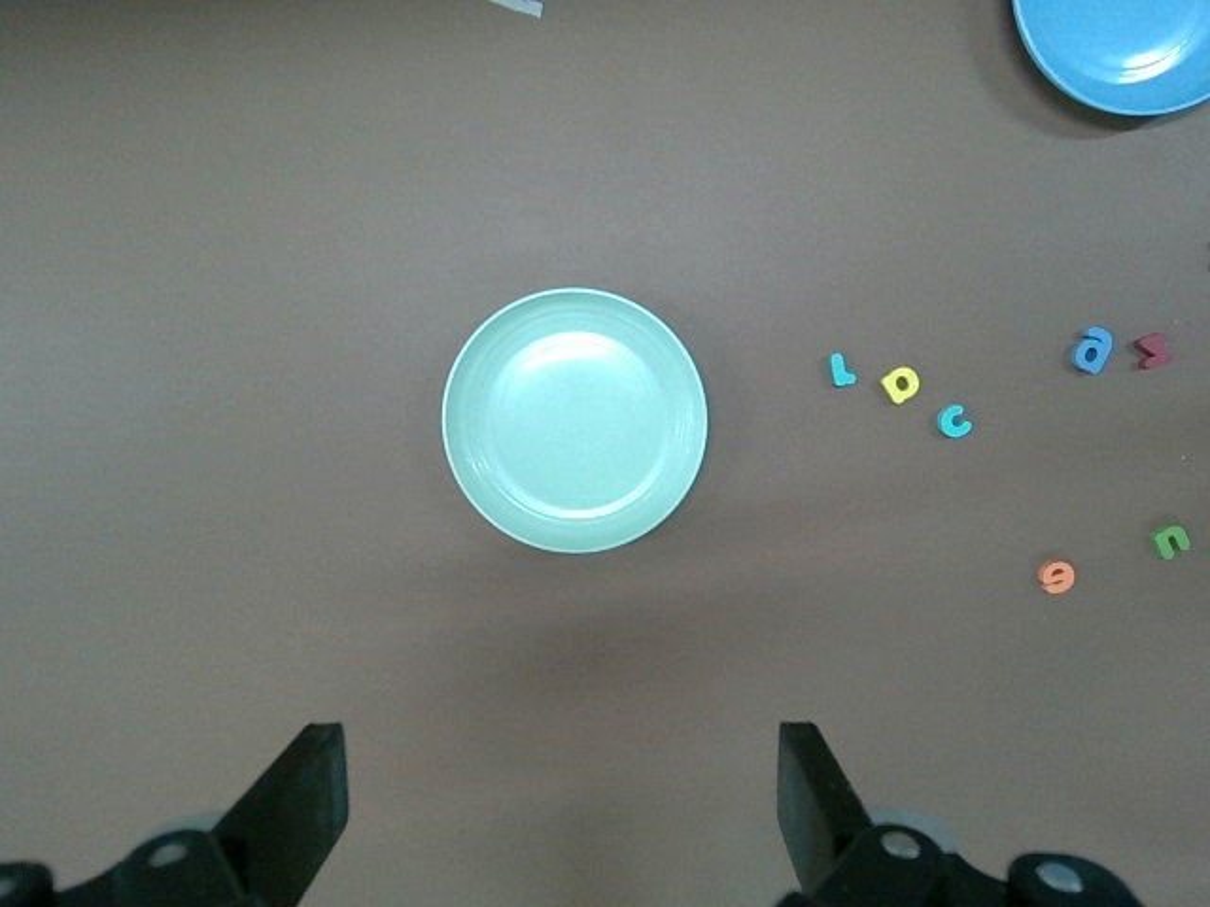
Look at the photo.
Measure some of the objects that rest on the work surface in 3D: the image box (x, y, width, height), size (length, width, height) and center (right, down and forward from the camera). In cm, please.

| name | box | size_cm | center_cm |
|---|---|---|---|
| mint green plate | [442, 289, 265, 265] | [19.3, 19.1, 2.2] | [-2.2, -2.4, 56.0] |

